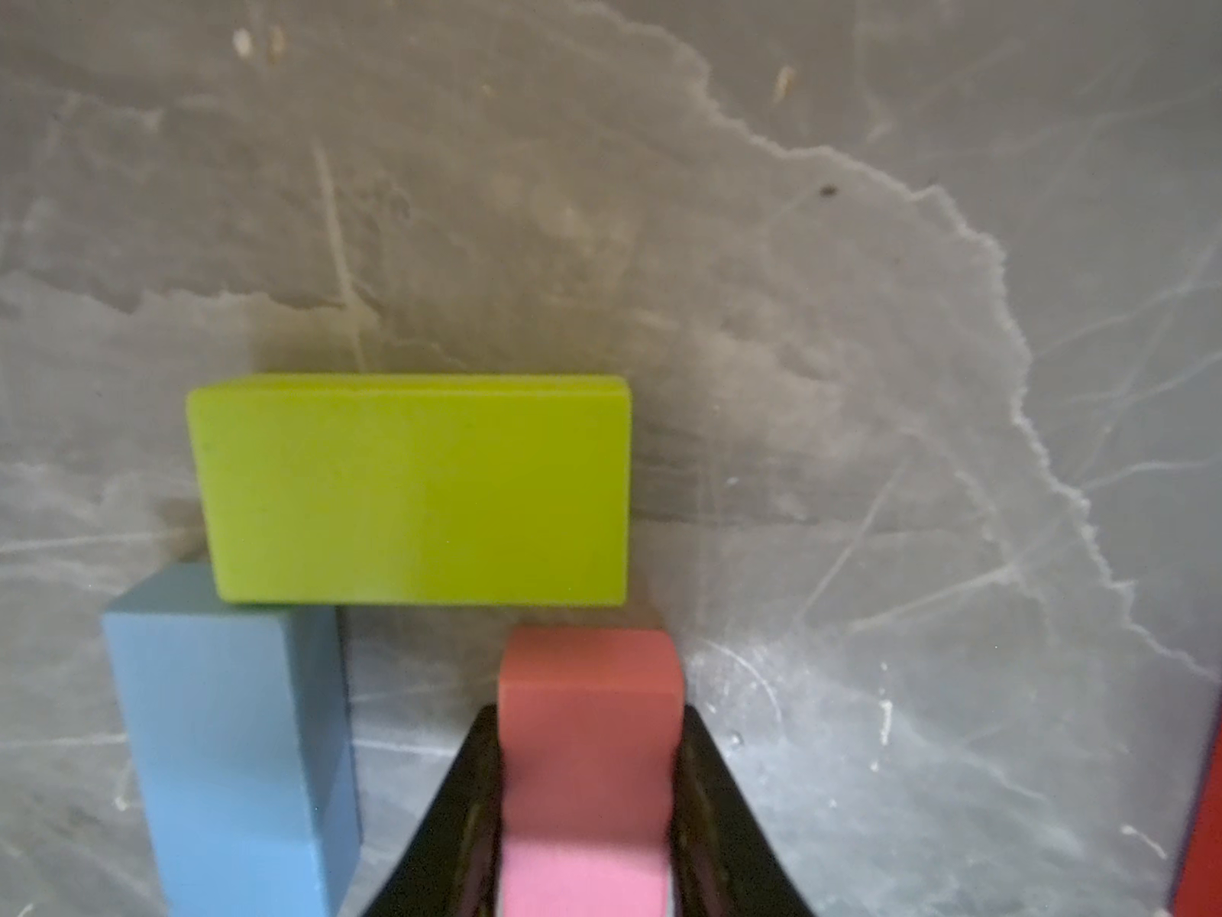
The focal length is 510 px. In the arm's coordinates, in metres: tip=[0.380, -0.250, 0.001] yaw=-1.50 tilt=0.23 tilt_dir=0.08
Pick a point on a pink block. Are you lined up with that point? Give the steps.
Pink block: at (586, 862)
Going straight down, the gripper lands at: (577, 734)
Offset right in the picture ≈ 0.001 m
Offset up in the picture ≈ -0.010 m
Picture right, in the arm's axes = (cos(yaw), sin(yaw)) = (cos(-1.50), sin(-1.50)) = (0.071, -0.997)
Picture up, in the arm's axes = (-sin(yaw), cos(yaw)) = (0.997, 0.071)
Move = offset right · picture right + offset up · picture up = 0.001 · (0.071, -0.997) + (-0.010) · (0.997, 0.071) = (-0.010, -0.002) m
Target = tip + move = (0.380, -0.250) + (-0.010, -0.002) = (0.370, -0.252) m
Length of the move = √((-0.010)² + (-0.002)²) = 0.010 m
Lined up (within 0.02 m)? 0.010 < 0.02, so yes
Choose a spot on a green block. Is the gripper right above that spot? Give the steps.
Green block: at (412, 487)
Going straight down, the gripper lands at: (577, 734)
Offset right in the picture ≈ -0.023 m
Offset up in the picture ≈ 0.049 m
Picture right, in the arm's axes = (cos(yaw), sin(yaw)) = (cos(-1.50), sin(-1.50)) = (0.071, -0.997)
Picture up, in the arm's axes = (-sin(yaw), cos(yaw)) = (0.997, 0.071)
Move = offset right · picture right + offset up · picture up = -0.023 · (0.071, -0.997) + 0.049 · (0.997, 0.071) = (0.047, 0.026) m
Target = tip + move = (0.380, -0.250) + (0.047, 0.026) = (0.427, -0.224) m
Length of the move = √(0.047² + 0.026²) = 0.054 m
Lined up (within 0.02 m)? 0.054 ≥ 0.02, so no
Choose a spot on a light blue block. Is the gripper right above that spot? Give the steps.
Light blue block: at (228, 738)
Going straight down, the gripper lands at: (577, 734)
Offset right in the picture ≈ -0.056 m
Offset up in the picture ≈ 0.009 m
Picture right, in the arm's axes = (cos(yaw), sin(yaw)) = (cos(-1.50), sin(-1.50)) = (0.071, -0.997)
Picture up, in the arm's axes = (-sin(yaw), cos(yaw)) = (0.997, 0.071)
Move = offset right · picture right + offset up · picture up = -0.056 · (0.071, -0.997) + 0.009 · (0.997, 0.071) = (0.005, 0.056) m
Target = tip + move = (0.380, -0.250) + (0.005, 0.056) = (0.385, -0.194) m
Length of the move = √(0.005² + 0.056²) = 0.056 m
Lined up (within 0.02 m)? 0.056 ≥ 0.02, so no
